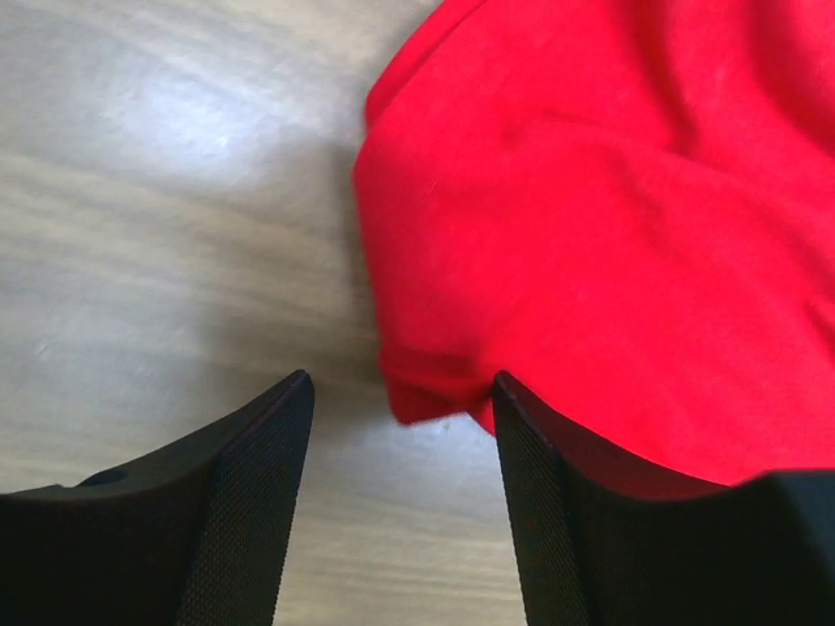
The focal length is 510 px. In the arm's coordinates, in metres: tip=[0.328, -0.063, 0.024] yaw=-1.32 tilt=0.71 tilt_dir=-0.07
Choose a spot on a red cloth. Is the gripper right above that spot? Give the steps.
Red cloth: pixel (595, 181)
Spot straight below the gripper: (398, 382)
Offset right in the picture ≈ 0.060 m
Offset up in the picture ≈ 0.058 m
Picture right, in the arm's axes = (cos(yaw), sin(yaw)) = (cos(-1.32), sin(-1.32)) = (0.248, -0.969)
Picture up, in the arm's axes = (-sin(yaw), cos(yaw)) = (0.969, 0.248)
Move = offset right * picture right + offset up * picture up = 0.060 * (0.248, -0.969) + 0.058 * (0.969, 0.248) = (0.071, -0.044) m
New position = tip + move = (0.328, -0.063) + (0.071, -0.044) = (0.399, -0.107) m
Length of the move = sqrt(0.071^2 + (-0.044)^2) = 0.084 m
Lined up (within 0.02 m)? 0.084 >= 0.02, so no
